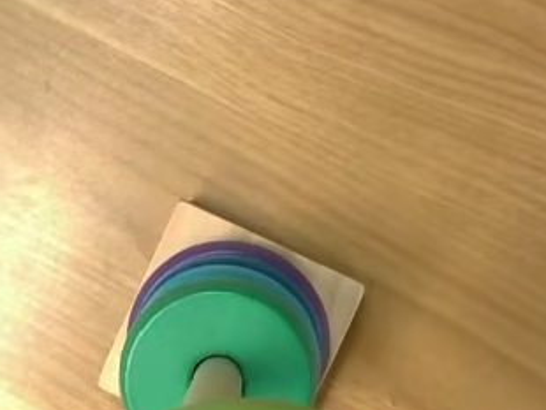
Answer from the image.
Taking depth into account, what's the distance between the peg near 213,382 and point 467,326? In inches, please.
5.7 inches

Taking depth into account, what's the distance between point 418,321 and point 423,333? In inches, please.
0.2 inches

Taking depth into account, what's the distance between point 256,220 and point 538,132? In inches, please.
4.9 inches

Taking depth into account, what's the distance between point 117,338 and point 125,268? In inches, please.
1.3 inches

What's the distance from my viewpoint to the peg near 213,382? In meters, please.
0.188 meters

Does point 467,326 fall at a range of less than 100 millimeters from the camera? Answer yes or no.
no

